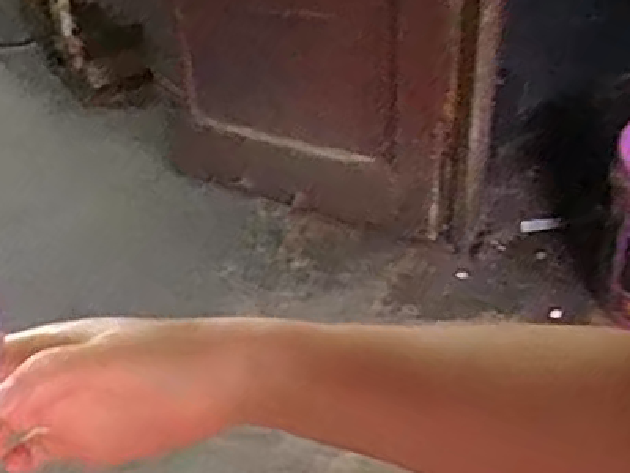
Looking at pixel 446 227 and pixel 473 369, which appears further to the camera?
pixel 446 227

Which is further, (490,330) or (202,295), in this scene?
(202,295)

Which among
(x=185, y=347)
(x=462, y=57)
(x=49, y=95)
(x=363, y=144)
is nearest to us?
(x=185, y=347)

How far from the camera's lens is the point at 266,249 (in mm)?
2068

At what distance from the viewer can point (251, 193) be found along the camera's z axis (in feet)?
7.091

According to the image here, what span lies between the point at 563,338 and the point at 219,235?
1.848m

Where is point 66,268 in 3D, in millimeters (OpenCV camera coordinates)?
(-546, 71, 2025)

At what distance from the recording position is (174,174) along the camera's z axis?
2.205 metres

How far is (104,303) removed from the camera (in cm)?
201.2

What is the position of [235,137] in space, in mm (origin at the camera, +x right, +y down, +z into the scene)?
(-183, -228, 2098)

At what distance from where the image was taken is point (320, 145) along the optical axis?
2.006 m

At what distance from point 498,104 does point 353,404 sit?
5.035ft

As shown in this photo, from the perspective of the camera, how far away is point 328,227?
2.018 metres

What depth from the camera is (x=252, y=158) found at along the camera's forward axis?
2113 mm

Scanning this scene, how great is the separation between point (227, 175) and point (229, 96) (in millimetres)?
213

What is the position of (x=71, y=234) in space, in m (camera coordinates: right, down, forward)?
(-0.549, -0.005, 2.076)

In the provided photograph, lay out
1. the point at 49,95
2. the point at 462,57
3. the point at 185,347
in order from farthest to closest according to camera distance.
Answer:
the point at 49,95, the point at 462,57, the point at 185,347

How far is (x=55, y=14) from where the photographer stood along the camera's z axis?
8.084 ft

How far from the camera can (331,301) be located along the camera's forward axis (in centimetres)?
189.2

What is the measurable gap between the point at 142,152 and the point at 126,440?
6.101 ft

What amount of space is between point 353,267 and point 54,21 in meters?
1.180

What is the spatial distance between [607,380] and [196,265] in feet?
5.622

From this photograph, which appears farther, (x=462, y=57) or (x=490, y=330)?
(x=462, y=57)
